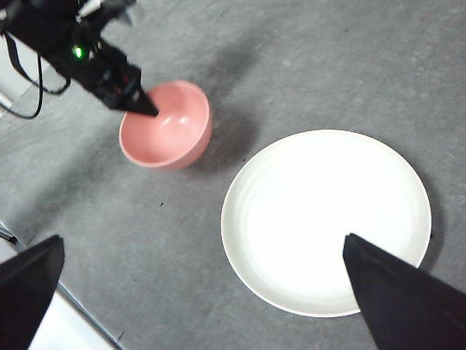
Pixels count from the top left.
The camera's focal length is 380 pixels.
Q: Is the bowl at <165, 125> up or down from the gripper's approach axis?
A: down
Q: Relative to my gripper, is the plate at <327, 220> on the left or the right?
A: right
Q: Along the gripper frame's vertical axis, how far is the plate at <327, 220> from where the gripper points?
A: 13.5 cm down
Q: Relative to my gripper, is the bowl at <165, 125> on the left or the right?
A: left
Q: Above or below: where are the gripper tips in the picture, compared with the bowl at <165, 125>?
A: below
